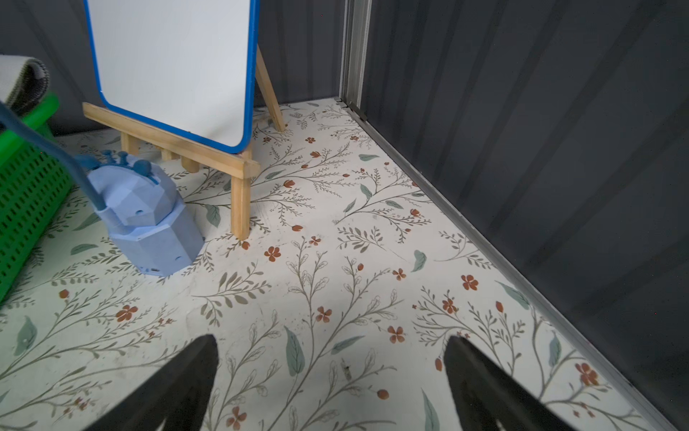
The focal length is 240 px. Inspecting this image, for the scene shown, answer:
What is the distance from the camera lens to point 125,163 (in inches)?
7.12

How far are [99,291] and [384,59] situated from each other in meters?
0.505

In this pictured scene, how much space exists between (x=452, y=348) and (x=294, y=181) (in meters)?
0.287

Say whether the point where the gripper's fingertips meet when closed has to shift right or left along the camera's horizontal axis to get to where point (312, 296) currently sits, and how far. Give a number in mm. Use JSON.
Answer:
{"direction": "left", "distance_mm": 23}

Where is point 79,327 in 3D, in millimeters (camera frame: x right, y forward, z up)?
(-211, 198, -88)

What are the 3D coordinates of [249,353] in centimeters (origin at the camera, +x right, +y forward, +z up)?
(-7.0, 19.5, -10.6)

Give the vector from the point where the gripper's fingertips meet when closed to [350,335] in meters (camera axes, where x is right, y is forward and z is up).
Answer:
(0.012, 0.114, -0.048)

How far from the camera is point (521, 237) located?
0.273 meters

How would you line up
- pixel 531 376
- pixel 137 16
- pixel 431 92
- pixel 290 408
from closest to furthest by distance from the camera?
pixel 290 408, pixel 531 376, pixel 137 16, pixel 431 92

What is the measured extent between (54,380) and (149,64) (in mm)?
254

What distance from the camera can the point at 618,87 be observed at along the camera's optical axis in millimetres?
184

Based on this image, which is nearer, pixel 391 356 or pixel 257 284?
pixel 391 356

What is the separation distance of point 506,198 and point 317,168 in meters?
0.248

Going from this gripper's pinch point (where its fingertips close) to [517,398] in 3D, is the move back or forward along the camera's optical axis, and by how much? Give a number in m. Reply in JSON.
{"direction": "back", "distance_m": 0.032}

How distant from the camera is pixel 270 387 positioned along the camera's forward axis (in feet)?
0.590

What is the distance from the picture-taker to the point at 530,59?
0.234 m

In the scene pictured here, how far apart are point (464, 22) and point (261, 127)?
1.097 ft

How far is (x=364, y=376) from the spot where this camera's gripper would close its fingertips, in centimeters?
11.8

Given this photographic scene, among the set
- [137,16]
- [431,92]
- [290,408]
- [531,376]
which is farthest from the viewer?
[431,92]

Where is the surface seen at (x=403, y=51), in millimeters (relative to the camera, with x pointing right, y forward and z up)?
(112, 397, 247)

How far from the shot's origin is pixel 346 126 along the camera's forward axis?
0.466 metres

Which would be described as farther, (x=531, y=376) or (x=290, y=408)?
(x=531, y=376)

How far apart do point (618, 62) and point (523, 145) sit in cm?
8.4

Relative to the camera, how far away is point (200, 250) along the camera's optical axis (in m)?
0.254

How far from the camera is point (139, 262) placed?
217 mm

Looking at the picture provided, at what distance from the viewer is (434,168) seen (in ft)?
1.250
